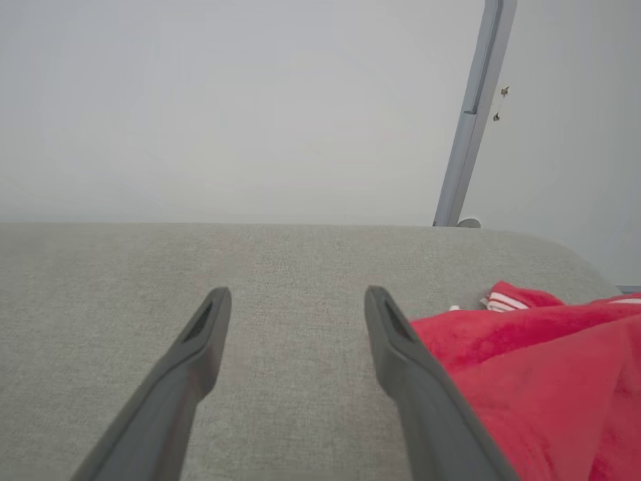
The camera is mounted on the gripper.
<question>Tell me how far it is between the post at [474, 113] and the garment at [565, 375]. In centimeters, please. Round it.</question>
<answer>Looks like 52 cm.</answer>
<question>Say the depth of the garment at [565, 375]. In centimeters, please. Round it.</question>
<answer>About 17 cm from the camera.</answer>
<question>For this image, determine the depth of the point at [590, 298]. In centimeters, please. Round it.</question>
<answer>Estimated at 32 cm.</answer>
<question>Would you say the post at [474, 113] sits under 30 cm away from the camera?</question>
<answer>No.</answer>
